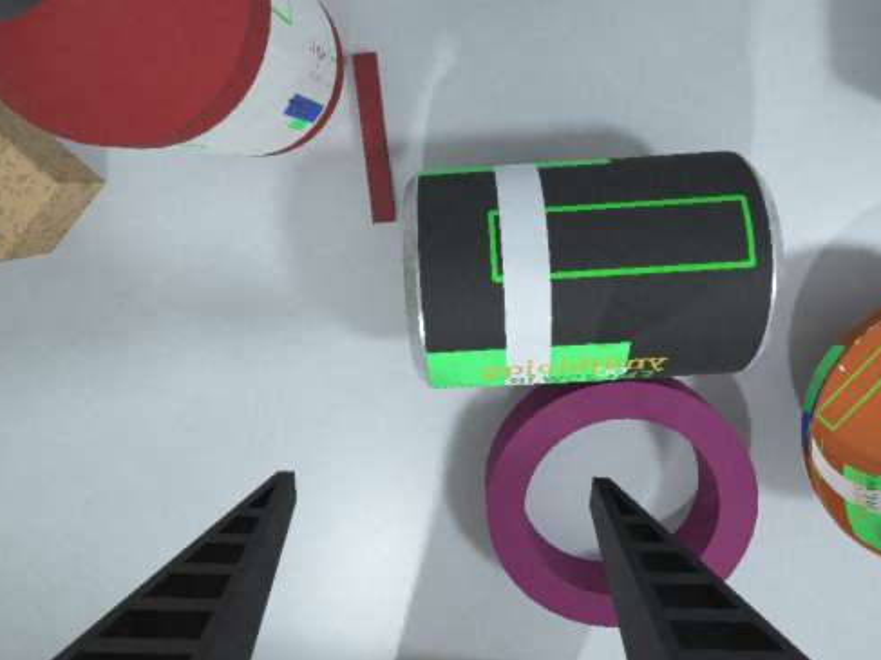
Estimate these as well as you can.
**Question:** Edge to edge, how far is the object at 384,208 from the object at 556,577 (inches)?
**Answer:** around 3.5 inches

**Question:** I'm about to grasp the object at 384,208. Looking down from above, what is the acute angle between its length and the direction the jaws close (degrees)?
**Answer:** around 83°

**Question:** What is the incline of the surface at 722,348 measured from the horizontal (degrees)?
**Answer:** around 34°

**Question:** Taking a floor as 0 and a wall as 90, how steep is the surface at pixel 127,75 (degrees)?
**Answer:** around 57°

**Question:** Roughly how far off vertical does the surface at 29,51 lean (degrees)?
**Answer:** around 33°

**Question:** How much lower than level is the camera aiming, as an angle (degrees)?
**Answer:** around 76°

